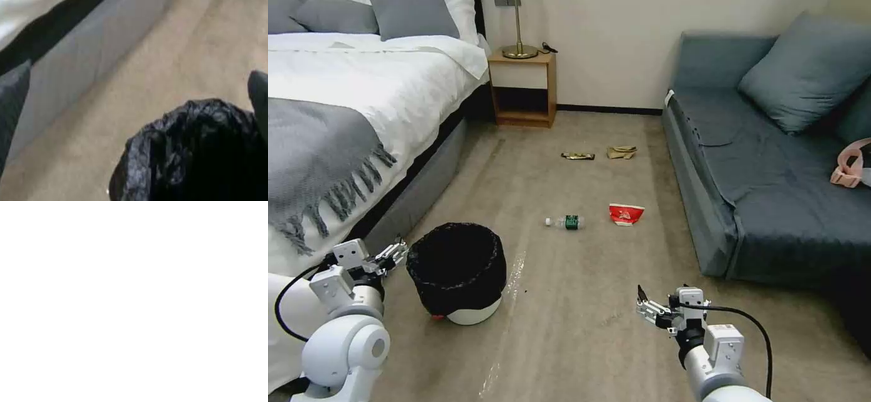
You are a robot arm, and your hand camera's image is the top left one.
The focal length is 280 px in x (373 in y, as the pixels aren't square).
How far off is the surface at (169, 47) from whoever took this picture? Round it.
0.93 m.
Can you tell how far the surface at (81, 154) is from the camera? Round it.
0.64 m.
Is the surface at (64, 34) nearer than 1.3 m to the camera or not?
Yes.
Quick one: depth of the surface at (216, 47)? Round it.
0.97 m.
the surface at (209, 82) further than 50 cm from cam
Yes.
